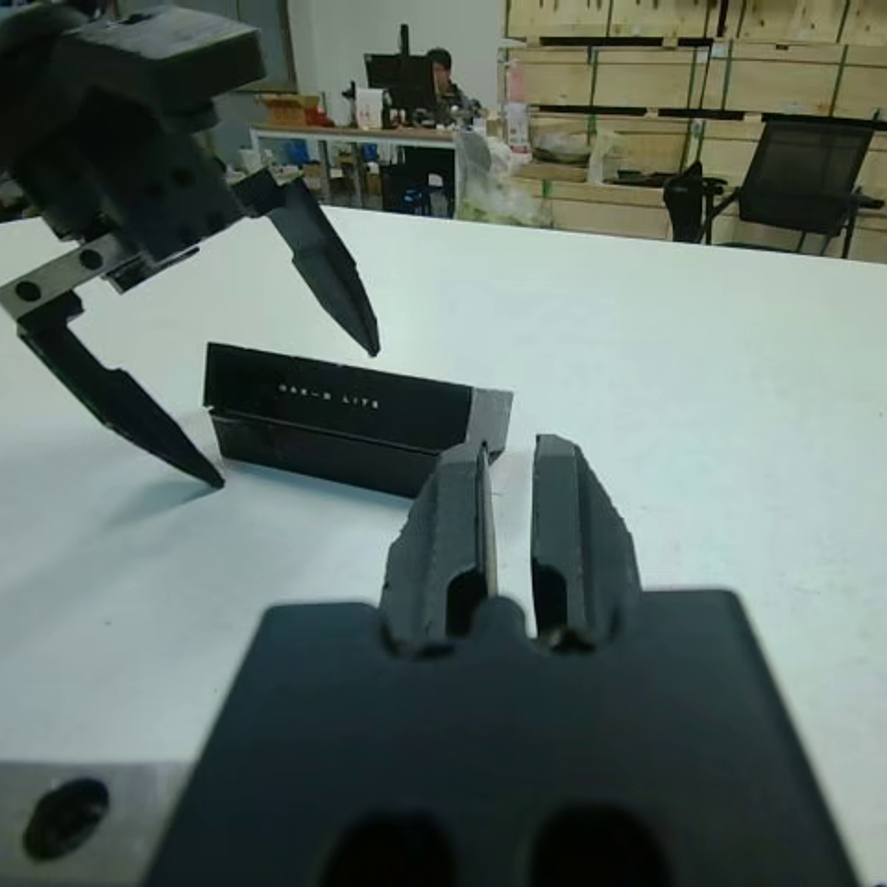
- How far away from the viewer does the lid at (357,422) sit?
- 21.4 centimeters
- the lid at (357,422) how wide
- 2.5 centimeters
